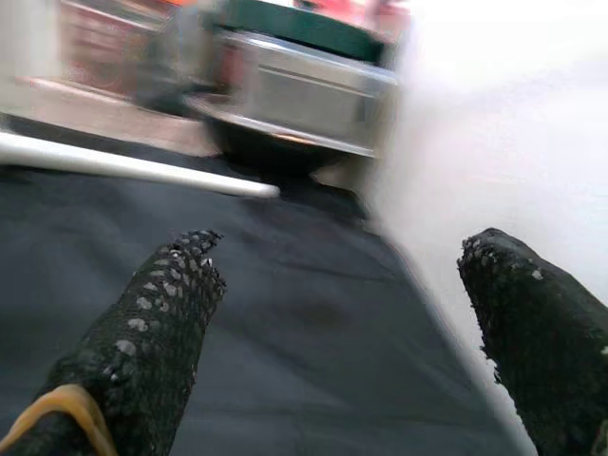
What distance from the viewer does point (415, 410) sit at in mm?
290

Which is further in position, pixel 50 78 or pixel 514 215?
pixel 50 78

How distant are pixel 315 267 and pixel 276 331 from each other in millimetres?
135

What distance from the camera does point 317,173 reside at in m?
0.807

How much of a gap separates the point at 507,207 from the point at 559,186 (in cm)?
5.6

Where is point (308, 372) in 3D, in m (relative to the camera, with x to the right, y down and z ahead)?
(0.003, 0.114, 0.293)

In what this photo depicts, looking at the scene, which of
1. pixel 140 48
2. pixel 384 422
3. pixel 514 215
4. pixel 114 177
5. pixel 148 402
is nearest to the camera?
pixel 148 402

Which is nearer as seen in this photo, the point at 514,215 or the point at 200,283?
the point at 200,283

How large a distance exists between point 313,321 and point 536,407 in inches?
11.44

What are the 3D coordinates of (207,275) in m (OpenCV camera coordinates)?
(-0.023, 0.012, 0.089)

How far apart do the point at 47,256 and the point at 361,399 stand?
28.9 cm

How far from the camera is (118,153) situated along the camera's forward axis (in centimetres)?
62.3

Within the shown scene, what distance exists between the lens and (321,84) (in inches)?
26.47

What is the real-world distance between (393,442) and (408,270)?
283mm

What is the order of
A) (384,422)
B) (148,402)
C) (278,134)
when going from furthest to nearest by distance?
(278,134) > (384,422) > (148,402)

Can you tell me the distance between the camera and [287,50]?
650 millimetres

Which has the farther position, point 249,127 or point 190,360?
point 249,127

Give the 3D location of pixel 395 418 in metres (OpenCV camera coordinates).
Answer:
(0.066, 0.142, 0.278)

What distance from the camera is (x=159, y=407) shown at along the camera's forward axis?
6.3 cm

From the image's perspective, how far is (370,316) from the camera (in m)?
0.388

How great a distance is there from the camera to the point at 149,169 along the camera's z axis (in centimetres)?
55.4

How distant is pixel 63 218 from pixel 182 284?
38.8cm

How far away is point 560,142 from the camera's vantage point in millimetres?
332
